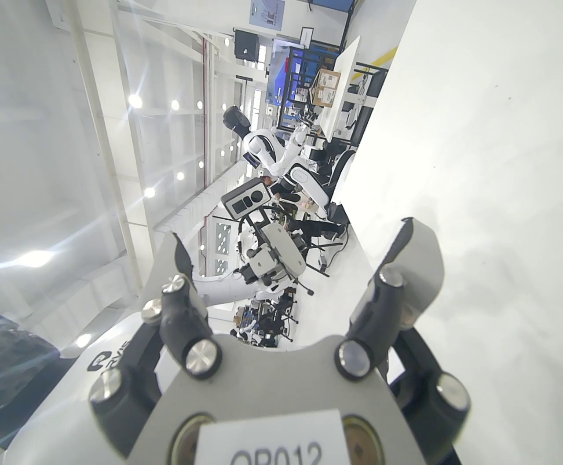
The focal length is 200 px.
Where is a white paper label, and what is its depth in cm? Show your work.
Position in the image: (311, 438)
Endpoints: (199, 437), (344, 437)
Span in pixels = 344 - 199 = 145 px
Physical span ≈ 3.2 cm
Distance from the camera = focal length · physical span / span in pixels = 200 · 3.2 / 145 = 4.4 cm
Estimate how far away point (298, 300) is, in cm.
454.7
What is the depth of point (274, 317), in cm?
443.2
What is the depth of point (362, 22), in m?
3.282
